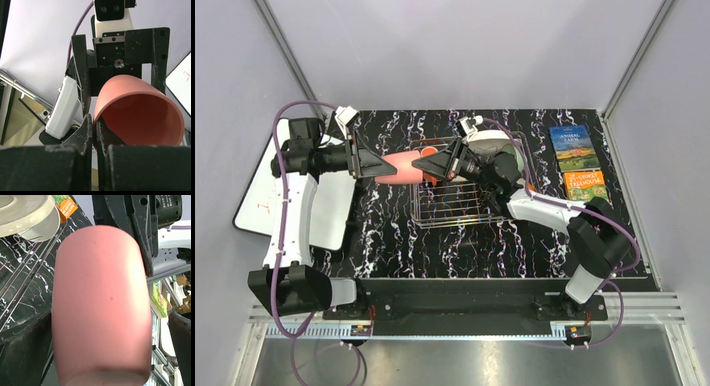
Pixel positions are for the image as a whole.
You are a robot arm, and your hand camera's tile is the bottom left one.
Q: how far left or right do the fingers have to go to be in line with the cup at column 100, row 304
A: left: 0.005 meters
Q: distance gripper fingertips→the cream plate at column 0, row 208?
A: 0.311 meters
